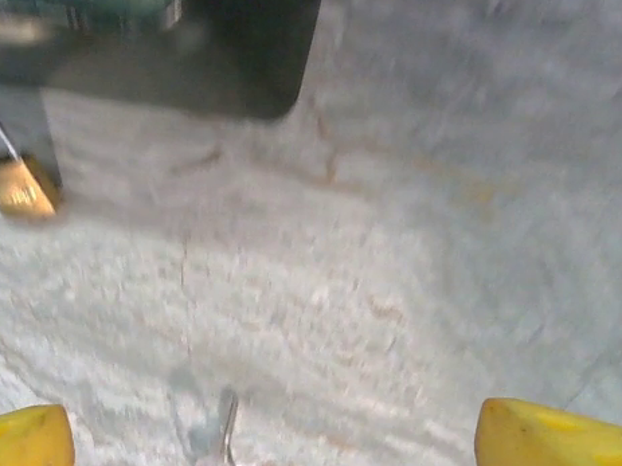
> Looking from the camera, should the label 'the thin silvery key @ x=216, y=465 is on the left of the padlock @ x=15, y=187' be rejected?
yes
> If the padlock @ x=15, y=187 had been mistakenly moved to exactly where the thin silvery key @ x=216, y=465 is, which way would it need to go back in the image, left or right?
left
